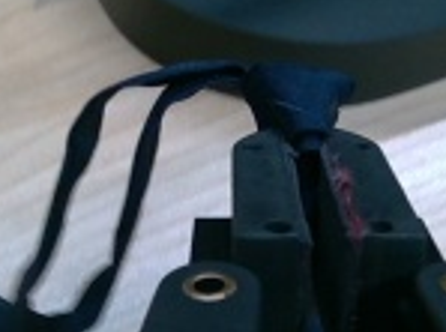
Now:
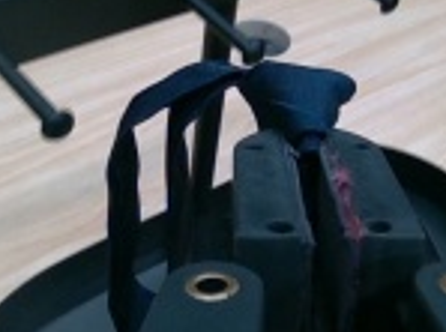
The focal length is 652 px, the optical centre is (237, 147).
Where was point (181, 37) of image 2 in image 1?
out of view
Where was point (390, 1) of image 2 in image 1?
out of view
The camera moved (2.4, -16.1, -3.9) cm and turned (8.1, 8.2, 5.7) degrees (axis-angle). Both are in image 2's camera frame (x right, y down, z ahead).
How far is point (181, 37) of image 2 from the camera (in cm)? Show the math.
In image 1: out of view, so can't triangulate
Estimated depth ~ 50.4 cm
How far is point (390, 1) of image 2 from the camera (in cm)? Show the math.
In image 1: out of view, so can't triangulate
Estimated depth ~ 23.0 cm
